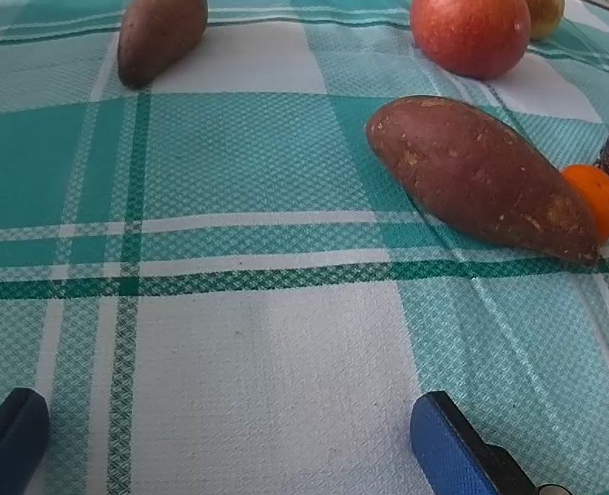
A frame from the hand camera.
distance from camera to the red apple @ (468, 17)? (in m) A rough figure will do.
Estimated at 0.21 meters.
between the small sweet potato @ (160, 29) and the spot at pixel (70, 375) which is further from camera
The small sweet potato @ (160, 29) is more distant.
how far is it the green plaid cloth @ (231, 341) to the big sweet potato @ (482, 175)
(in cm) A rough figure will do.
roughly 9 centimeters
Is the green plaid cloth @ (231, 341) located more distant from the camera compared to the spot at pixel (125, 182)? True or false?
False
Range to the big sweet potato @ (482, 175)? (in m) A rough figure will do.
Its depth is about 0.14 meters.
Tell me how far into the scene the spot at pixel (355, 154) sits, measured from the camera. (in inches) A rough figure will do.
Somewhere near 7 inches.
